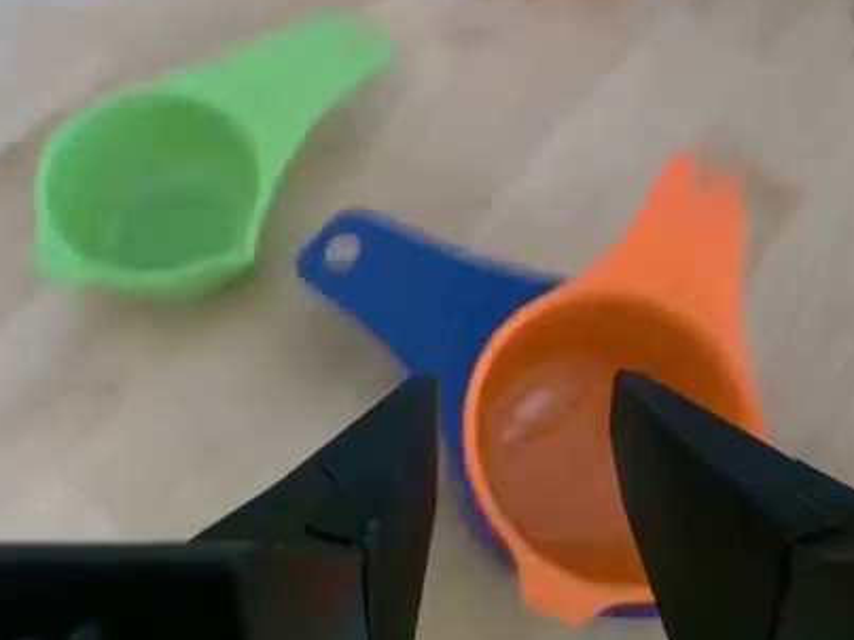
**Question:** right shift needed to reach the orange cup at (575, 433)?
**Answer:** yes

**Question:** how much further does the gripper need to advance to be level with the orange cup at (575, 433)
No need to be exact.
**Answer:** 8cm

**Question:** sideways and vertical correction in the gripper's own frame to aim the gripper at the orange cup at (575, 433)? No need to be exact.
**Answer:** 2cm to the right and 6cm down

